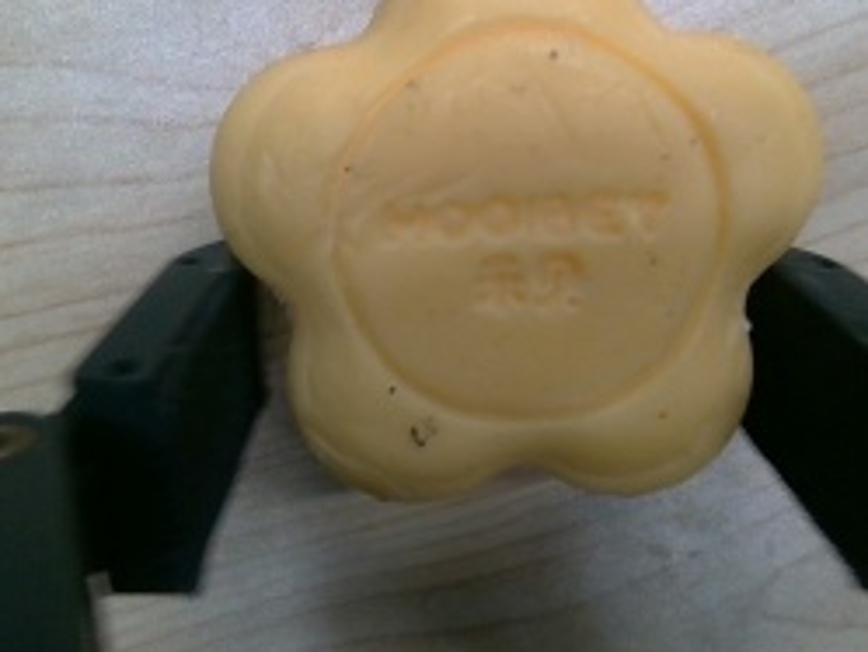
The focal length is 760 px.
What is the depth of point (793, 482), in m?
0.08
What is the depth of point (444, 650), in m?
0.12
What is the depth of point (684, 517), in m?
0.11
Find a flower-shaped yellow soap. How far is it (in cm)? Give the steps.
Pixel: (517, 176)
Edge pixels: (277, 67), (743, 403)
Apparent span = √((743 - 277)² + (403 - 67)²) = 575 px
Actual span ≈ 5.4 cm
Distance from the camera = focal length · actual span / apparent span = 760 · 5.4 / 575 = 7.1 cm
